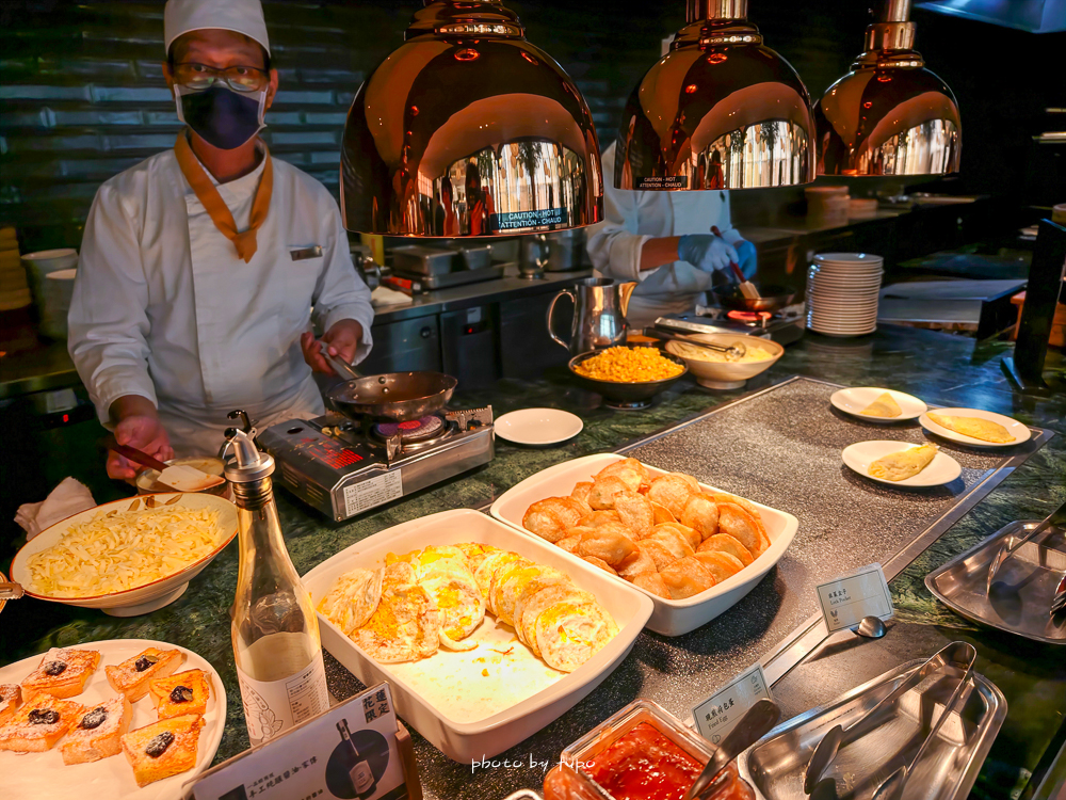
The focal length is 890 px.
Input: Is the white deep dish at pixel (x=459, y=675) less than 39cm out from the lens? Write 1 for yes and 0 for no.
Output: 0
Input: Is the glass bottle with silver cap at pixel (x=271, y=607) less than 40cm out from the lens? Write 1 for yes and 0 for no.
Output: 0
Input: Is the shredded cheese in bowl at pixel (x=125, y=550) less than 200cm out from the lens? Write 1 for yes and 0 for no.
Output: 1
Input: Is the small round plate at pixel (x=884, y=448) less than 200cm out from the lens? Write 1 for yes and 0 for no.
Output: 1
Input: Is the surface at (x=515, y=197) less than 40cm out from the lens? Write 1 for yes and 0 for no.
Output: 0
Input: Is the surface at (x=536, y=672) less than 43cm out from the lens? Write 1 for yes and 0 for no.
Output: 0
